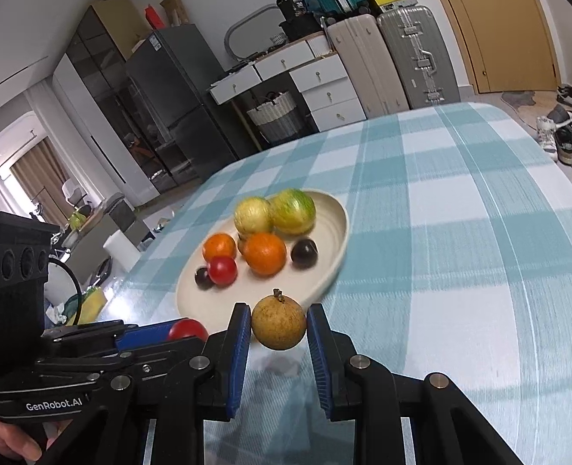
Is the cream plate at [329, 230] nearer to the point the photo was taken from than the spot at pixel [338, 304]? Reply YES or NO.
NO
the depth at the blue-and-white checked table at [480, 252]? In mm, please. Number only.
169
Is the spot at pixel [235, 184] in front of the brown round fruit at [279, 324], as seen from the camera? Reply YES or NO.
NO
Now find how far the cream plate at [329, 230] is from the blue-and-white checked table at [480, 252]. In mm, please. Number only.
151
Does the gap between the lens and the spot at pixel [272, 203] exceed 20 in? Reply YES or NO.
NO
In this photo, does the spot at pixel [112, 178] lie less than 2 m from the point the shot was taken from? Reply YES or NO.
NO
